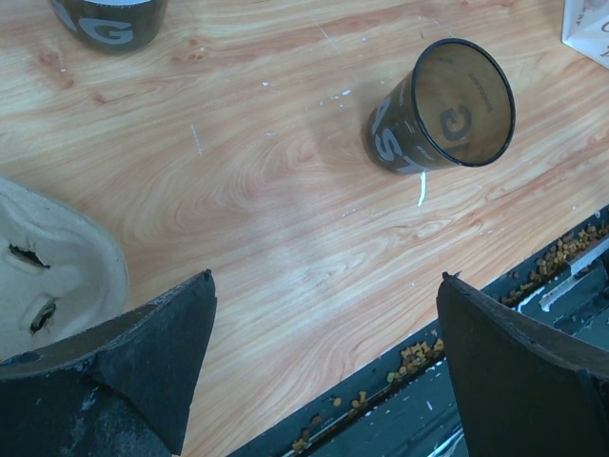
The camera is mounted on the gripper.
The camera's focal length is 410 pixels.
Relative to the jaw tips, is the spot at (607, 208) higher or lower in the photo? higher
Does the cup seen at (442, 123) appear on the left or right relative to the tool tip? right
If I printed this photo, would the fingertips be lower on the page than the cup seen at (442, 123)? yes
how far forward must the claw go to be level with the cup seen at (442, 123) 21.3 centimetres
